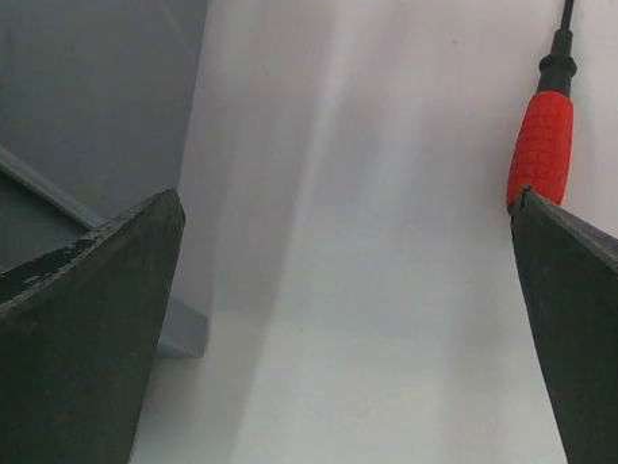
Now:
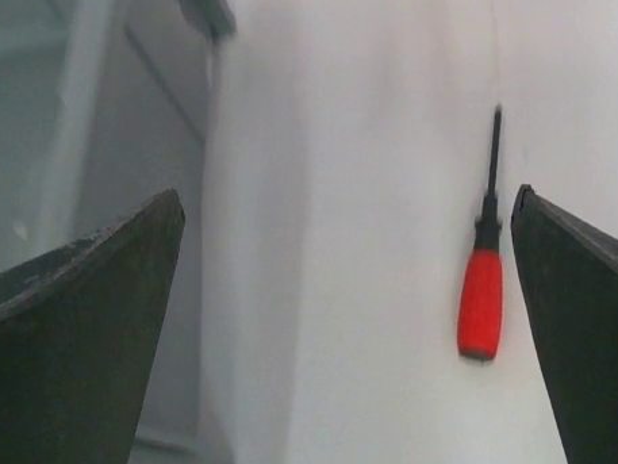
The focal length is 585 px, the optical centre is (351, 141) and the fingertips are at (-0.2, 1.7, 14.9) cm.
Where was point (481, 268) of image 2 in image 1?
[546, 110]
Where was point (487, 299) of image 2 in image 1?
[551, 142]
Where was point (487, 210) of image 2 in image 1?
[557, 48]
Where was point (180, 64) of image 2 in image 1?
out of view
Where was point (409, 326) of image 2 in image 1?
[446, 174]
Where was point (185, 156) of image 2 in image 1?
out of view
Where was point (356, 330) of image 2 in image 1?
[379, 174]
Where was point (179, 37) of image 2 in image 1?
out of view
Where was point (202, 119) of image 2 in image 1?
out of view
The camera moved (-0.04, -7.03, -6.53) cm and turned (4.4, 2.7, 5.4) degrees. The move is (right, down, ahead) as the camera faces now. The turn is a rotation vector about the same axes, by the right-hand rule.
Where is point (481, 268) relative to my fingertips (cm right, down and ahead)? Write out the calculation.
Match in image 1: (546, 110)
Lens distortion: small
Without the rotation = (546, 110) rotated by (-4.4, -2.7, -5.4) degrees = (514, 138)
Parallax in y = 138 - 268 = -130 px
Pixels from centre = 138 - 141 = -3 px
Depth = (focal length × move down - pixels from centre × move ahead) / parallax = (585 × (-7.03) - (-3) × (-6.53)) / (-130) = (-4112.55 - 19.59) / (-130) = -4132.14 / (-130) = 31.8 cm
Right of the camera = (x - centre x) × depth / focal length = (481 - 351) × 31.8 / 585 = 7.1 cm
Down from the camera = (y - centre y) × depth / focal length = (268 - 141) × 31.8 / 585 = 6.9 cm
From the fingertips = (right, down, depth) - fingertips = (7.1, 6.9, 31.8) - (-0.2, 1.7, 14.9) = (7.3, 5.2, 16.9) cm
Between the fingers? no
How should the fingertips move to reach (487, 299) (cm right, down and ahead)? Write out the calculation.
Match in image 1: (551, 142)
Lens distortion: small
Without the rotation = (551, 142) rotated by (-4.4, -2.7, -5.4) degrees = (522, 169)
Parallax in y = 169 - 299 = -130 px
Pixels from centre = 169 - 141 = 28 px
Depth = (focal length × move down - pixels from centre × move ahead) / parallax = (585 × (-7.03) - 28 × (-6.53)) / (-130) = (-4112.55 - (-182.84)) / (-130) = -3929.71 / (-130) = 30.2 cm
Right of the camera = (x - centre x) × depth / focal length = (487 - 351) × 30.2 / 585 = 7.0 cm
Down from the camera = (y - centre y) × depth / focal length = (299 - 141) × 30.2 / 585 = 8.2 cm
From the fingertips = (right, down, depth) - fingertips = (7.0, 8.2, 30.2) - (-0.2, 1.7, 14.9) = (7.2, 6.5, 15.3) cm
Between the fingers? no
